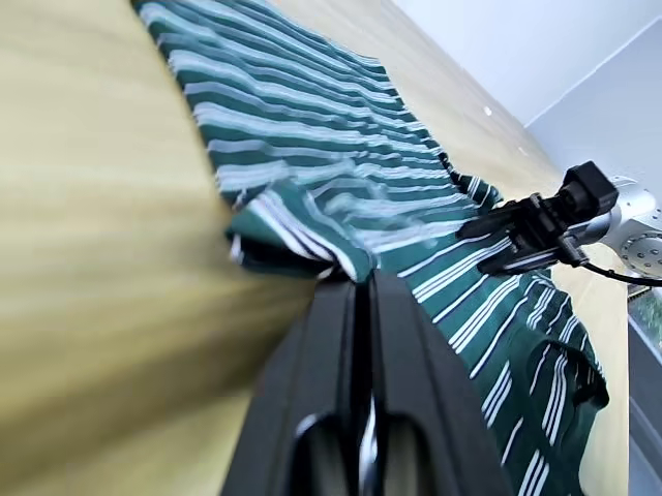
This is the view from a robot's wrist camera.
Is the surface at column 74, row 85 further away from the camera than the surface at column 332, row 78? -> nope
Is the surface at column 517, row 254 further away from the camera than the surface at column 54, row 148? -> yep
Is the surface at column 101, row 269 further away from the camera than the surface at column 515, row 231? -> nope
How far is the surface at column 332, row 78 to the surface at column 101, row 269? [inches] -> 9.4 inches
